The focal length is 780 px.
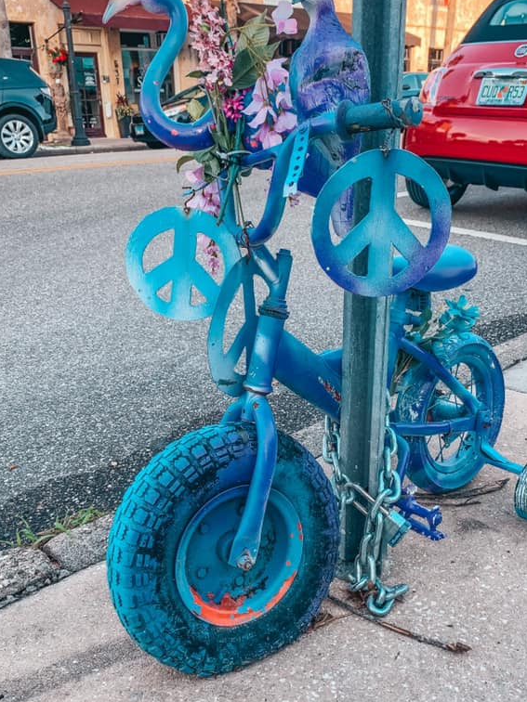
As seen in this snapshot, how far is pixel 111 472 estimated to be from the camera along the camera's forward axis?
287cm

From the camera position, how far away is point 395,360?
2.24 m

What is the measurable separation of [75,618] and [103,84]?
72.8ft

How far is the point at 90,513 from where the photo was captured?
8.30 ft

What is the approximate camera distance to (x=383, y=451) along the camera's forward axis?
198 centimetres

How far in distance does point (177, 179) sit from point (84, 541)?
7.66 m

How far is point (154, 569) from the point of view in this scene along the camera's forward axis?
5.41 feet

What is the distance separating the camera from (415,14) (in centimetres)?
2982

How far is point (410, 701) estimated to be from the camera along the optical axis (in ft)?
5.54

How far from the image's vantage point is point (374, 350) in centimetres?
193

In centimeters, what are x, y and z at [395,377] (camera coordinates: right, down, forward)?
(39, 8, 229)

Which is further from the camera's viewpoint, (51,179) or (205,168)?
(51,179)

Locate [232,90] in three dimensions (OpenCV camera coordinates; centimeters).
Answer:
(-7, -56, 166)

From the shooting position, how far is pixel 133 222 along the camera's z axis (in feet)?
23.2

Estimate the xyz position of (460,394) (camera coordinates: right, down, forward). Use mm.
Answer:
(617, 135, 2414)

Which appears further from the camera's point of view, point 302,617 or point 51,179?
point 51,179

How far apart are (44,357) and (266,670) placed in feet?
8.32

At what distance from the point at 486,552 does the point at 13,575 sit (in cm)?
135

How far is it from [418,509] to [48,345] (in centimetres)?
264

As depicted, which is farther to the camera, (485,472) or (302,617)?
(485,472)

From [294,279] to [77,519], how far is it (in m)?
3.08

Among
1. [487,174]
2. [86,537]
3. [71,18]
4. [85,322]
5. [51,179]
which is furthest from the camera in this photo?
[71,18]

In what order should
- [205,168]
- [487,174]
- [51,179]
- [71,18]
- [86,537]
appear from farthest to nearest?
1. [71,18]
2. [51,179]
3. [487,174]
4. [86,537]
5. [205,168]
